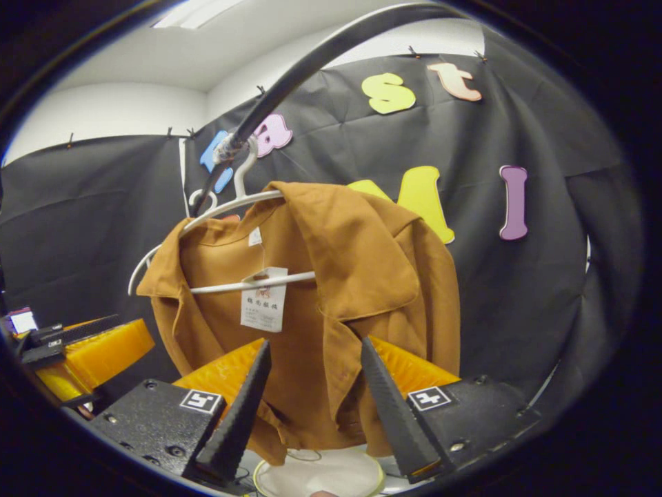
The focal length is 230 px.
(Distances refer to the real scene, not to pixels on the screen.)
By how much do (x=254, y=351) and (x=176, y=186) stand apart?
4.196ft

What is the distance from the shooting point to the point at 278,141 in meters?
0.85

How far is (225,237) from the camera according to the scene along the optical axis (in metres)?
0.26

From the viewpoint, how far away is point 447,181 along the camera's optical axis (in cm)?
64.7

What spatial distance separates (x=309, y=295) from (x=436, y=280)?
0.13 m

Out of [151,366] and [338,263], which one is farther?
[151,366]

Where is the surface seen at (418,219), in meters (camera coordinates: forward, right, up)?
(0.196, 0.083, 0.031)

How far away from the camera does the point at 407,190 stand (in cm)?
69.4

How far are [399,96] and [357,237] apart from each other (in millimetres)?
884

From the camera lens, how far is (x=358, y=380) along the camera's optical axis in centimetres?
17.0

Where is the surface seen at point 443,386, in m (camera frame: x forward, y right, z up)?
(0.066, 0.048, -0.063)

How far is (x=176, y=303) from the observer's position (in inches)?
8.68

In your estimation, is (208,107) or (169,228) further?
(208,107)

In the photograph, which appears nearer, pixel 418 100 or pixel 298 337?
pixel 298 337

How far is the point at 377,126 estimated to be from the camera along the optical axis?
714 millimetres

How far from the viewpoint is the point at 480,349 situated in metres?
0.65

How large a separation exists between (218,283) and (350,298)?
0.16 metres

